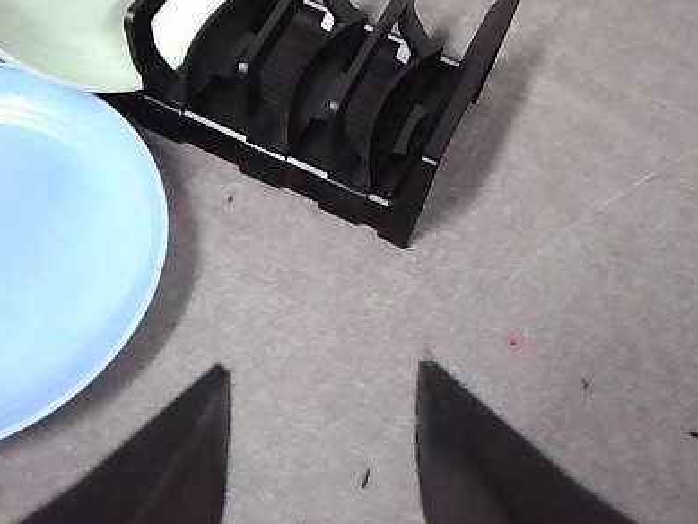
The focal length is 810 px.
Prompt: Along the viewing direction, how far away is the surface at (603, 480), in mm?
Response: Approx. 376 millimetres

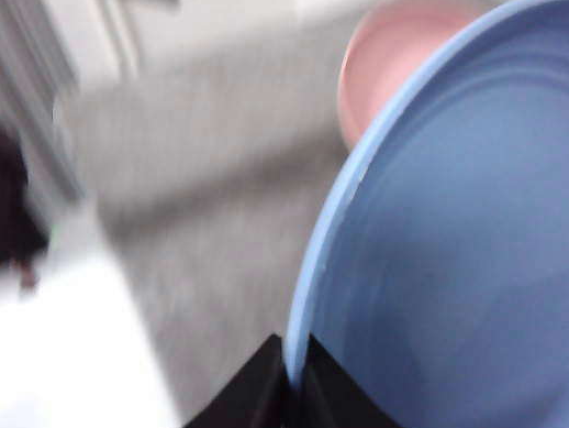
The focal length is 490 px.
Prompt: Along the viewing direction, how far away is the surface at (252, 66), in mm?
Response: Approx. 794 millimetres

